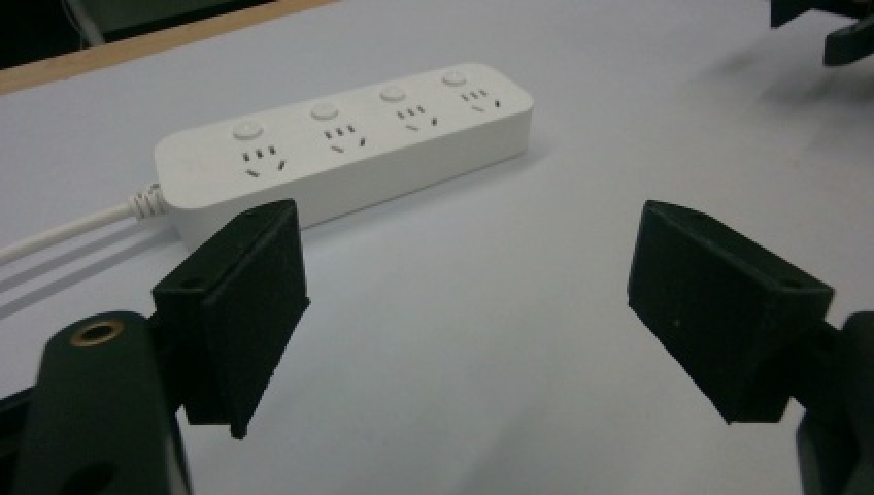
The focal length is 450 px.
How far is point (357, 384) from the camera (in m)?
0.173
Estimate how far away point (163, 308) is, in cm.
7.0
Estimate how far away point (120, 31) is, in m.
1.434
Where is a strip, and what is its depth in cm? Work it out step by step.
Pixel: (343, 145)
Endpoints: (163, 197), (530, 109)
Span in pixels = sqrt((530 - 163)^2 + (197 - 109)^2) = 377 px
Physical span ≈ 19.3 cm
Distance from the camera = focal length * physical span / span in pixels = 450 * 19.3 / 377 = 23.0 cm
